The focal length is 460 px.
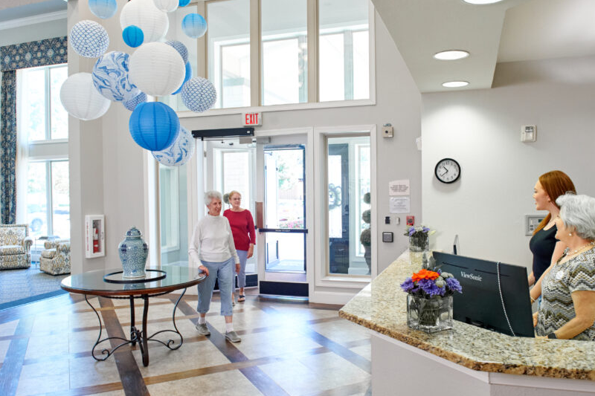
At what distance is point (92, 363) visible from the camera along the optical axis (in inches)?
153

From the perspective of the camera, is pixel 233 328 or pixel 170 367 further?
pixel 233 328

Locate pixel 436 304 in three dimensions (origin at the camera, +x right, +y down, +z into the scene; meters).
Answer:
(0.53, 0.41, 1.72)

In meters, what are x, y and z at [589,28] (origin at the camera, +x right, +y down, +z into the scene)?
(1.97, -1.14, 3.02)

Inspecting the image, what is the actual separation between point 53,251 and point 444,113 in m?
7.46

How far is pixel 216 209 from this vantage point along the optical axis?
441 centimetres

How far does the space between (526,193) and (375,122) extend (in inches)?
89.2

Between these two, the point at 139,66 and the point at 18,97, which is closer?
the point at 139,66

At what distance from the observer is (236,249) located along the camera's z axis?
19.3ft

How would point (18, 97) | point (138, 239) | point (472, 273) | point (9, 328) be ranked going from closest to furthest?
1. point (472, 273)
2. point (138, 239)
3. point (9, 328)
4. point (18, 97)

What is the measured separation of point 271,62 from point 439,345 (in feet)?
17.2

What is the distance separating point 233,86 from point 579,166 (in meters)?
4.41

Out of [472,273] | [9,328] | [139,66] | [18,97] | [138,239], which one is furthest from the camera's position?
[18,97]

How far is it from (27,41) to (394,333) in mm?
11062

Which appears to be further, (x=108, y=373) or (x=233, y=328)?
(x=233, y=328)

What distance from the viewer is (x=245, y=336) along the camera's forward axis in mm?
4501

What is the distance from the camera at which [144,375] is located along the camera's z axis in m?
3.62

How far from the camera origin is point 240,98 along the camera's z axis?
6377 mm

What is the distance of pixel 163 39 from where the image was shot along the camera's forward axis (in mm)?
6852

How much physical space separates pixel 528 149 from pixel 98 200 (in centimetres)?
563

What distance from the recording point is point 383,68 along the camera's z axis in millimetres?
5638

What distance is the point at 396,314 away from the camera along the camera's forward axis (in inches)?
80.1

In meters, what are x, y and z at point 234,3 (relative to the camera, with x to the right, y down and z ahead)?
(-0.86, -2.69, 6.38)
